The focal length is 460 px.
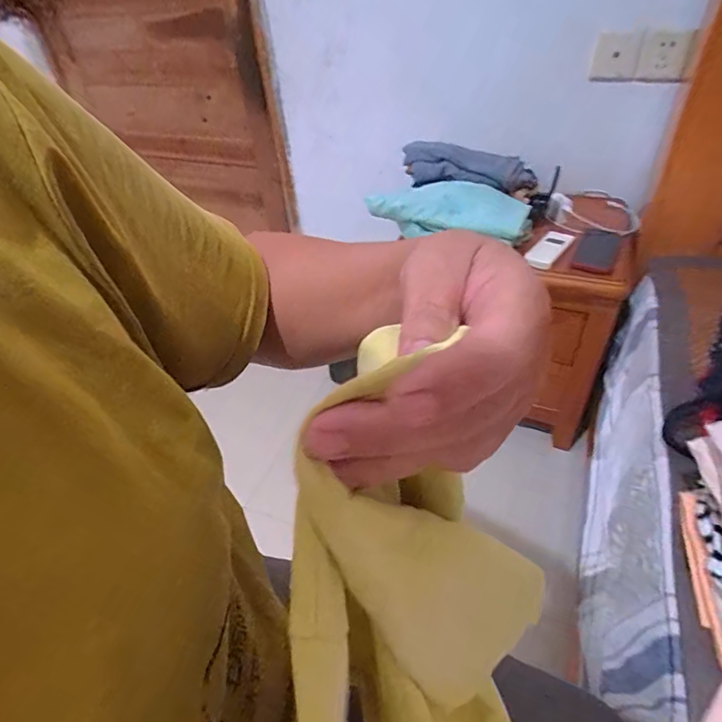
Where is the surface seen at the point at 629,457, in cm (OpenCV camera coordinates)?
(43.1, 15.5, 74.6)

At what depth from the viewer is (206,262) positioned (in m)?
0.262

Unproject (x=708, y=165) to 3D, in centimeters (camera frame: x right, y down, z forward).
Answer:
(83.7, -47.2, 111.9)

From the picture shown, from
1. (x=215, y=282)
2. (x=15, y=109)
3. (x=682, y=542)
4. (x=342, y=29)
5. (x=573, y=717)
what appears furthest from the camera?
(x=342, y=29)

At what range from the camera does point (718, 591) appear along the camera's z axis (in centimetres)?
42.9

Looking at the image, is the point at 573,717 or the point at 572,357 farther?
the point at 572,357

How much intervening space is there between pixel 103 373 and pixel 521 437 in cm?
121.1

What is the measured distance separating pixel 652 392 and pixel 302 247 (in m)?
0.619

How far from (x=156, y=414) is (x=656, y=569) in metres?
0.583

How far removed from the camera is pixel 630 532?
23.77 inches

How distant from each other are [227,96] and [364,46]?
476mm

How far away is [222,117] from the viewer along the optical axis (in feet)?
4.785

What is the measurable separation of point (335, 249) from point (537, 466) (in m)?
1.117

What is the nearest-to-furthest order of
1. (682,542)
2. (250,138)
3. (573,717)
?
(573,717) → (682,542) → (250,138)

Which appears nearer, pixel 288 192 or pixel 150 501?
pixel 150 501

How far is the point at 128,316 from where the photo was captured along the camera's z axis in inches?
7.88

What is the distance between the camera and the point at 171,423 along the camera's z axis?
20.6 cm

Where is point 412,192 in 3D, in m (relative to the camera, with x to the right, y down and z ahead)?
(0.129, -0.423, 1.168)

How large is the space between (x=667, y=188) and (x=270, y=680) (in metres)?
1.445

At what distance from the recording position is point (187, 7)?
1306 mm

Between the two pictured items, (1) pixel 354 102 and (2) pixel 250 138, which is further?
(2) pixel 250 138

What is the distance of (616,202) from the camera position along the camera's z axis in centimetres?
110.4

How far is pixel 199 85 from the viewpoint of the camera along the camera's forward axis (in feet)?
4.676
